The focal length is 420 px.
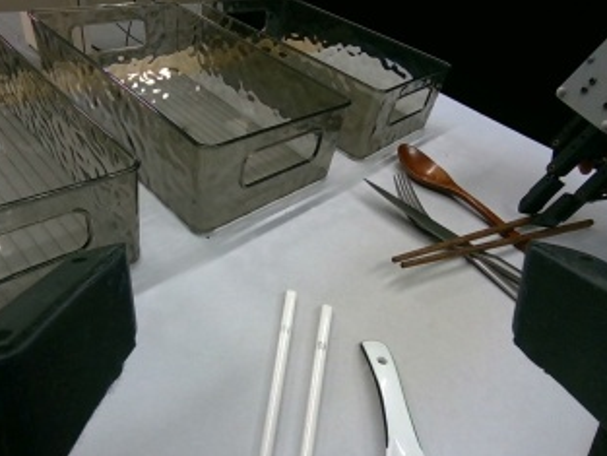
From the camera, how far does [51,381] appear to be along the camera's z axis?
0.061 meters

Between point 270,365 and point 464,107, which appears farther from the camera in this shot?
point 464,107

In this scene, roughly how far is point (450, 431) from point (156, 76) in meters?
0.451

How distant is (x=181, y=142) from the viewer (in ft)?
0.881

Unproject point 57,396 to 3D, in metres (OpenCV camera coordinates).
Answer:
(-0.038, 0.026, 0.063)

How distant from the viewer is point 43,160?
32.7 cm

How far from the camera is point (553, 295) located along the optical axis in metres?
0.082

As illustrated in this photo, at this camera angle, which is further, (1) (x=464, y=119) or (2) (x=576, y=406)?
(1) (x=464, y=119)

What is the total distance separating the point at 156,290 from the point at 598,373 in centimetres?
23.7

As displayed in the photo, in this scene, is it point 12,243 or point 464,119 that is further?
point 464,119

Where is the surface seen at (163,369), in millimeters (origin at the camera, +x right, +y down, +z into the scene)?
(-76, 77, 224)

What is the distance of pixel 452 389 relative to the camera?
254 mm

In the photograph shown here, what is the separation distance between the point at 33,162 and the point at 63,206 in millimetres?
156

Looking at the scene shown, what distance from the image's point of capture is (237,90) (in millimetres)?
447

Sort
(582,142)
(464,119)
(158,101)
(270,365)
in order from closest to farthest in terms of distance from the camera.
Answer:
1. (270,365)
2. (582,142)
3. (158,101)
4. (464,119)

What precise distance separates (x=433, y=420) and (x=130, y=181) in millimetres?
215

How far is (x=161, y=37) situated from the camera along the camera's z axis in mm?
466

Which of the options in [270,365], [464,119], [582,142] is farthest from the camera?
[464,119]

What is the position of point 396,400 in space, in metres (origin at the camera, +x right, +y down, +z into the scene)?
(0.050, 0.093, 0.227)

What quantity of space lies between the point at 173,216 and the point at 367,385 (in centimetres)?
18.2

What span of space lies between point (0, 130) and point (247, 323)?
277 mm

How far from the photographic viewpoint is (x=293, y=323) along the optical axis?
266 millimetres

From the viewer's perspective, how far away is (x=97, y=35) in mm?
422
